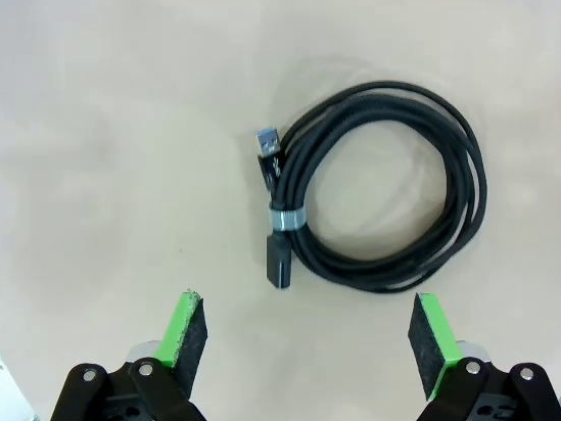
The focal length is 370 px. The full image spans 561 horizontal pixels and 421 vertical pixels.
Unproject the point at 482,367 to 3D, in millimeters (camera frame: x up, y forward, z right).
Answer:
(-45, 87, 57)

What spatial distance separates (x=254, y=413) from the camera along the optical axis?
282mm

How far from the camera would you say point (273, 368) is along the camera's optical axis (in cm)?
26.2

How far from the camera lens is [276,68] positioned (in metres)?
0.188

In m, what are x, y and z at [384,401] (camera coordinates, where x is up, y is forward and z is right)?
(-0.161, 0.275, 0.087)

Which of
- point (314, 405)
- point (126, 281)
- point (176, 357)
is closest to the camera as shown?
point (176, 357)

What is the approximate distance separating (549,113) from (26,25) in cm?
34.4

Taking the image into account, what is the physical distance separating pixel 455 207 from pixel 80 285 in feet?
0.855

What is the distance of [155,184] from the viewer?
213mm

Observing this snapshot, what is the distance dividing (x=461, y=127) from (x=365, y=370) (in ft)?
0.622

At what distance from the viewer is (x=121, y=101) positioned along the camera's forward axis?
0.640 feet

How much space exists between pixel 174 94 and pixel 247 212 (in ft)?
0.264

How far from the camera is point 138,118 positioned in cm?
19.9

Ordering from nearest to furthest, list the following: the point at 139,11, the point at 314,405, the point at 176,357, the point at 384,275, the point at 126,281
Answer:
the point at 176,357 → the point at 139,11 → the point at 384,275 → the point at 126,281 → the point at 314,405

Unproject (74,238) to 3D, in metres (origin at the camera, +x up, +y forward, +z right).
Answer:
(-0.019, 0.228, -0.143)

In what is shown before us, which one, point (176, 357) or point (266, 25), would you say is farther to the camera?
point (266, 25)

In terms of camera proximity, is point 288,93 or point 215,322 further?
point 215,322

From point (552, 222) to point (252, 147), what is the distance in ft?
0.706

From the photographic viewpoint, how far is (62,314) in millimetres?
253

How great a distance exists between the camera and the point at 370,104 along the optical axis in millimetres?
179

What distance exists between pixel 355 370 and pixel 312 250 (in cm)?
11.8

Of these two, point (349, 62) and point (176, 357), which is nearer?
point (176, 357)

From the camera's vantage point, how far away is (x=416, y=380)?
0.266 meters
